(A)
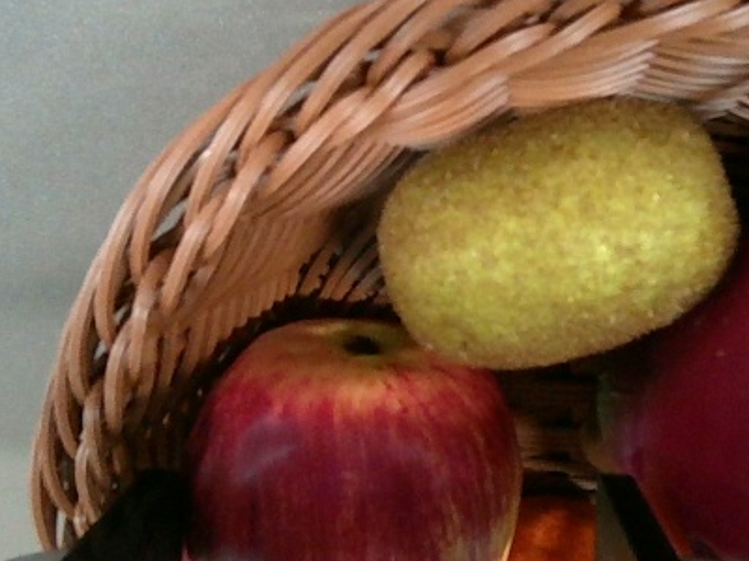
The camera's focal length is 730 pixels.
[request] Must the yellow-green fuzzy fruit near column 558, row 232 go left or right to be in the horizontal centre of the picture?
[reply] left
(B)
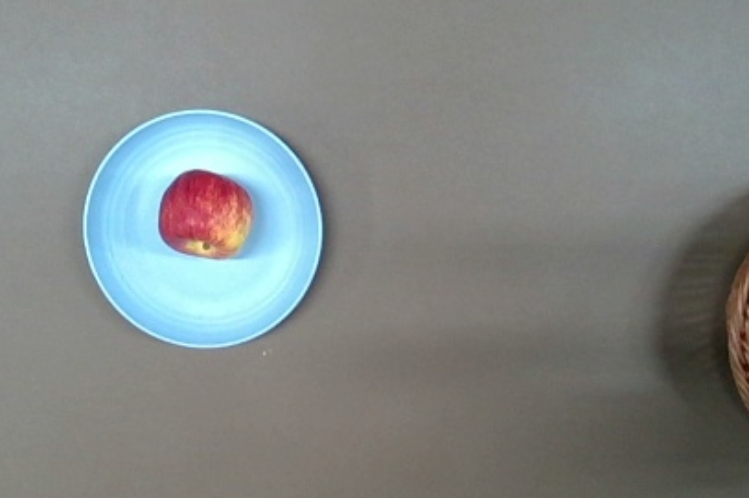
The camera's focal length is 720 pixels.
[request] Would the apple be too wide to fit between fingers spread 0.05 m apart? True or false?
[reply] true
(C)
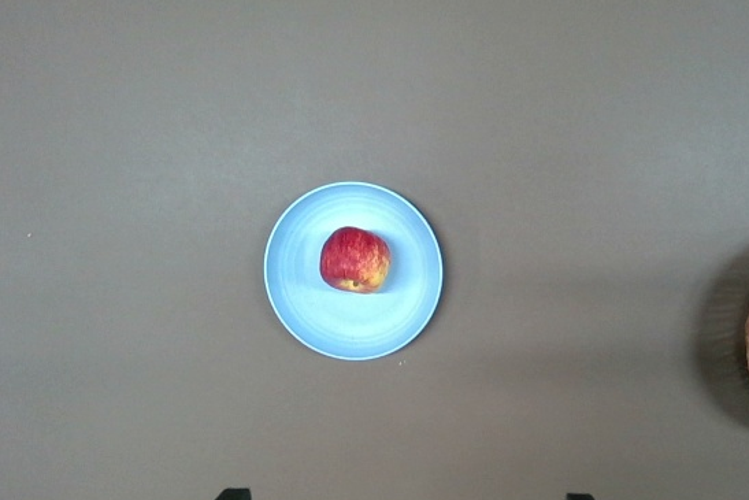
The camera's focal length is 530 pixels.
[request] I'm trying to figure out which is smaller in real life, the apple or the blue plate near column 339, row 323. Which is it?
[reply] the apple
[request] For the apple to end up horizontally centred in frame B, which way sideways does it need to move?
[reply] right
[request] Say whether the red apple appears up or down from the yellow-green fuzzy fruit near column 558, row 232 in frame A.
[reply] down
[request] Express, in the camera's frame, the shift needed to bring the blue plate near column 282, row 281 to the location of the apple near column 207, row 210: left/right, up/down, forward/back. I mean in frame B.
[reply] left by 0.052 m, up by 0.052 m, back by 0.079 m
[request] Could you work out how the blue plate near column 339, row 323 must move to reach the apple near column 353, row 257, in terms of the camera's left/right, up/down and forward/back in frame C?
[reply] right by 0.032 m, up by 0.067 m, back by 0.087 m
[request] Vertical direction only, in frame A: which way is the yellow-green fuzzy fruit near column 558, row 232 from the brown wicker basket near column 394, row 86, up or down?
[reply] down
